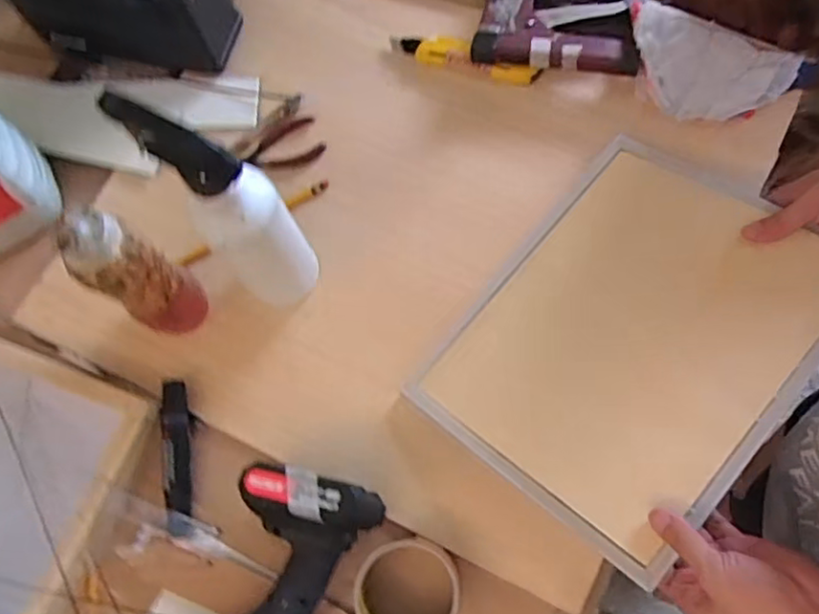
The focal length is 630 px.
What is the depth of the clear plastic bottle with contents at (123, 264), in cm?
52.1
